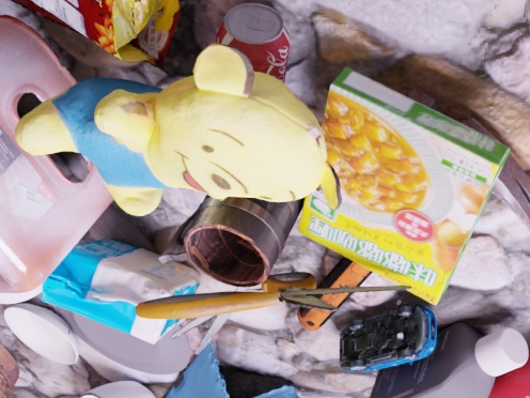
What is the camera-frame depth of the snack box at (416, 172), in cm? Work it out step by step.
Edges: (325, 106), (493, 190)
True size parallel to the image plane ≈ 14.2 cm
Apparent size = sqrt((493 - 325)^2 + (190 - 106)^2) = 188 px
Focal length ≈ 980 px
Depth = focal length * true size / apparent size = 980 * 14.2 / 188 = 74.0 cm
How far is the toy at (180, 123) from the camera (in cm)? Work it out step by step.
Edges: (15, 137), (320, 125)
True size parallel to the image plane ≈ 22.0 cm
Apparent size = sqrt((320 - 15)^2 + (137 - 125)^2) = 305 px
Depth = focal length * true size / apparent size = 980 * 22.0 / 305 = 70.7 cm
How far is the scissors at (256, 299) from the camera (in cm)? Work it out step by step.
Edges: (139, 303), (407, 287)
True size parallel to the image plane ≈ 22.2 cm
Apparent size = sqrt((407 - 139)^2 + (303 - 287)^2) = 268 px
Depth = focal length * true size / apparent size = 980 * 22.2 / 268 = 81.2 cm
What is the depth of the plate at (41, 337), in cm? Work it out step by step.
Edges: (8, 306), (78, 359)
True size parallel to the image plane ≈ 10.6 cm
Apparent size = sqrt((78 - 8)^2 + (359 - 306)^2) = 88 px
Depth = focal length * true size / apparent size = 980 * 10.6 / 88 = 118.0 cm
